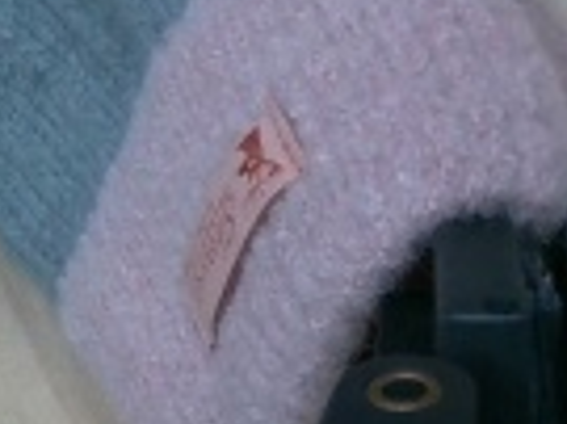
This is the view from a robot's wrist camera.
[request] How far back from the lens is point [468, 304]?
A. 13.8 cm
B. 7.7 cm
[reply] B
[request] Camera-to-point [338, 417] range?
A. 4.3 cm
B. 2.7 cm
C. 6.7 cm
D. 1.7 cm
[reply] C
[request] whether point [367, 417] is farther from the viewer than point [73, 262]
A. No
B. Yes
[reply] A
[request] Which is farther away in this picture, point [506, 161] or point [65, 270]?
A. point [506, 161]
B. point [65, 270]
[reply] B
[request] Point [65, 237] — depth?
A. 9.5 cm
B. 17.8 cm
[reply] B
[request] How far apart, point to point, are point [65, 237] and point [468, 304]?
A. 17.9 cm
B. 11.5 cm
[reply] B
[request] How far is it from point [367, 417] over to point [73, 262]?
A. 11.7 cm
B. 6.3 cm
C. 3.4 cm
[reply] A
